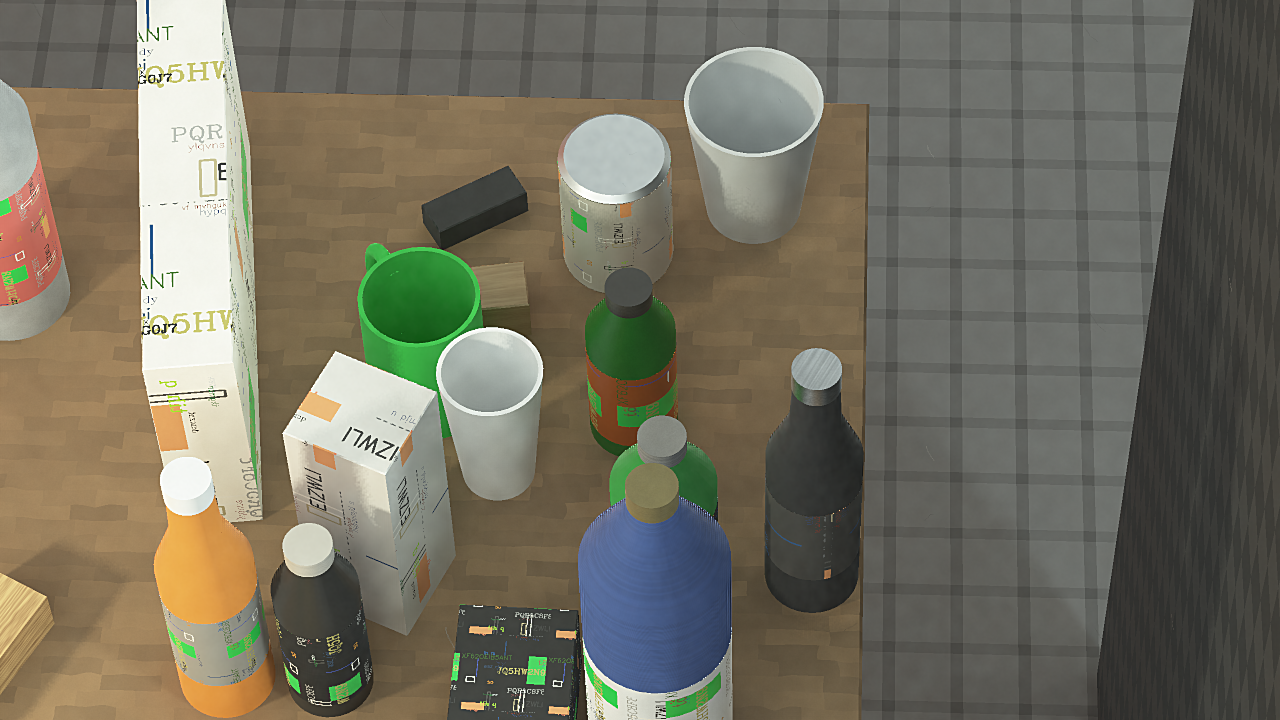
1. What's the camera's distance to the cup at 493,408?
a: 258 cm
b: 475 cm
c: 141 cm
a
2. What's the depth to the bottle at 211,598?
a: 1181 cm
b: 693 cm
c: 239 cm
d: 407 cm
c
3. I'd like the distance from the camera to the block at 504,296.
a: 43 cm
b: 78 cm
c: 264 cm
d: 144 cm
c
4. Check if the surface at 989,619 is closer to camera than the surface at 1180,667.
a: No
b: Yes
a
5. How far away does the surface at 639,471 sit from the point where this was shot?
a: 115 cm
b: 59 cm
c: 223 cm
c
6. Is the box at 198,249 more than 140 cm from where the picture was taken?
a: Yes
b: No
a
